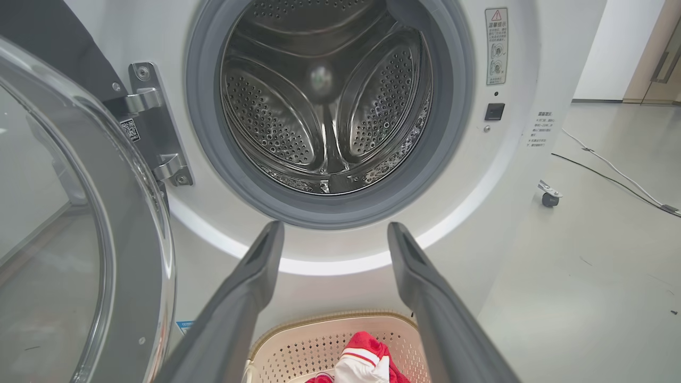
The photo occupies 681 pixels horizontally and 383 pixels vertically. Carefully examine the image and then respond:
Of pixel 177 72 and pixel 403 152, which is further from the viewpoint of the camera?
pixel 403 152

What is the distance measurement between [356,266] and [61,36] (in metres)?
0.397

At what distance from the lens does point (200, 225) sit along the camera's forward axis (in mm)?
348

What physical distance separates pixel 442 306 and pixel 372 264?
35.5 cm

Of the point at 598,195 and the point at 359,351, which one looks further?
the point at 598,195

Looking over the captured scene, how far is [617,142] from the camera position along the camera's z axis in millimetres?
1590

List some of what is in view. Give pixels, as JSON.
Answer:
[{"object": "steel drum", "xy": [324, 101]}]

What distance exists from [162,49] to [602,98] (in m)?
3.884

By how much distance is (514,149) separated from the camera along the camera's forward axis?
333 millimetres

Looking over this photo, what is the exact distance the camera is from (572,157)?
1.392m

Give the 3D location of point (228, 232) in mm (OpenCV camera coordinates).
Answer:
(-158, 63, 369)

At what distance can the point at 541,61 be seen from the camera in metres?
0.278

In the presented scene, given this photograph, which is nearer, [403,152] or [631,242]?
[403,152]

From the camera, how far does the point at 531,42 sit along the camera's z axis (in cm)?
27.3

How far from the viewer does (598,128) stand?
6.062ft

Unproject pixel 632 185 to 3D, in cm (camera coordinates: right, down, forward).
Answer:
(130.7, -1.6, 111.5)

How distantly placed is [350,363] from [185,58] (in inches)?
16.09

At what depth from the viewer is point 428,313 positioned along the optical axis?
6.8 cm
